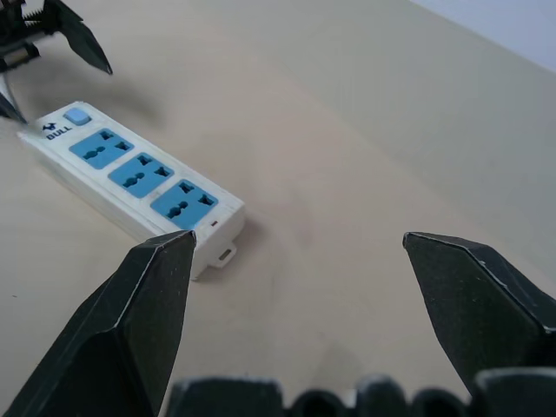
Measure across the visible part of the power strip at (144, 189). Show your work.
True size ≈ 18.6 cm
Edge pixels: (40, 118), (234, 251)
Size in pixels = √((234 - 40)² + (251 - 118)²) = 235 px
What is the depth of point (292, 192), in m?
0.297
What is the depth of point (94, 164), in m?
0.247
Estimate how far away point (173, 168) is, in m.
0.254
